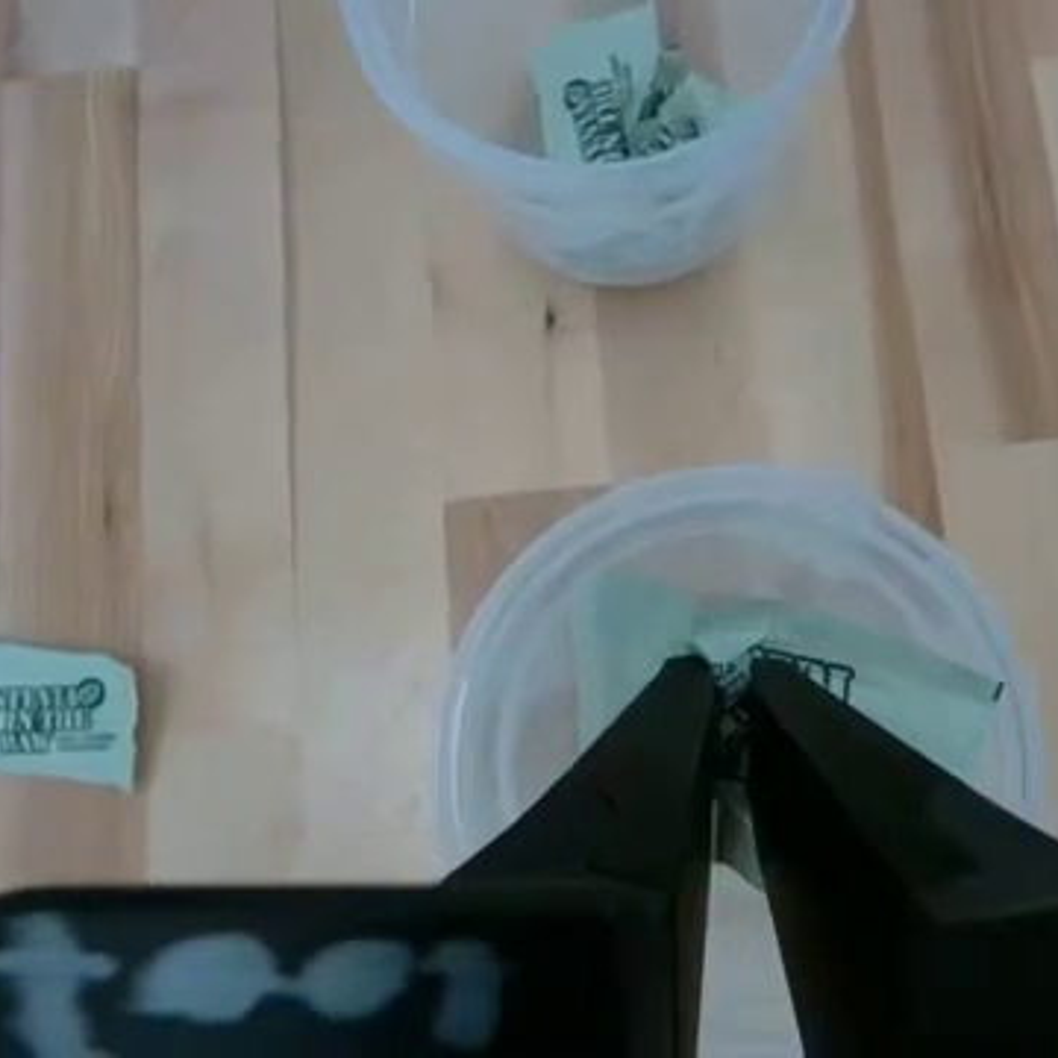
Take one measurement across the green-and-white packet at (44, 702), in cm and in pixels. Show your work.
True size ≈ 3.4 cm
Opposite edges: (35, 774), (52, 649)
Apparent size = √((52 - 35)² + (774 - 649)²) = 126 px
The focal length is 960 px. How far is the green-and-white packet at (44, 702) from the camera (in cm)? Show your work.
Depth = focal length × true size / apparent size = 960 × 3.4 / 126 = 25.9 cm
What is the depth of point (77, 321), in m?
0.279
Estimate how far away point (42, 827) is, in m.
0.258
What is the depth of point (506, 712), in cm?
17.4
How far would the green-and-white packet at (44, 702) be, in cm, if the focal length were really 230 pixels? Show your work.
Depth = focal length × true size / apparent size = 230 × 3.4 / 126 = 6.2 cm
